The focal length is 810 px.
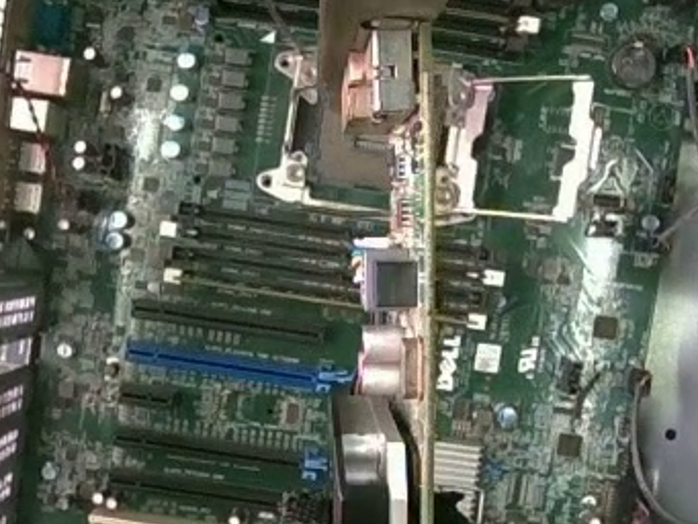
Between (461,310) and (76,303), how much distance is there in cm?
18.0

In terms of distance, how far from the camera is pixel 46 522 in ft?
1.23

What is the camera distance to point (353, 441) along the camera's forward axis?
0.13 meters

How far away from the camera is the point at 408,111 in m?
0.13

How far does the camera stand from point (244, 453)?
374 mm

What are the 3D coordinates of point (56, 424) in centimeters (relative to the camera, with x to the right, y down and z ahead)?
(-13.9, 7.7, 37.6)

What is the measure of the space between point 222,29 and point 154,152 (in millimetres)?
65

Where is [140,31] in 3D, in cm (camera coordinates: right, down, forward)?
(-9.7, -10.7, 37.5)

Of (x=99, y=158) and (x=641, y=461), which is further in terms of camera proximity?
(x=641, y=461)

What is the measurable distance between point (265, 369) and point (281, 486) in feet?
0.19

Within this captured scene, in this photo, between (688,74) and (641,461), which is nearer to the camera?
(688,74)

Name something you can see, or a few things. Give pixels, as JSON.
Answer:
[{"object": "gpu", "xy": [400, 312]}]

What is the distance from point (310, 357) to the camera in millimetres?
377

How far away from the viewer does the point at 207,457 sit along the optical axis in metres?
0.38

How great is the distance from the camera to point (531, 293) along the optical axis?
1.252 feet

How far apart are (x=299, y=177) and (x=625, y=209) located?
151 mm

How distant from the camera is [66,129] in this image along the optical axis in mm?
369

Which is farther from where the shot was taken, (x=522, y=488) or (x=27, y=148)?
(x=522, y=488)
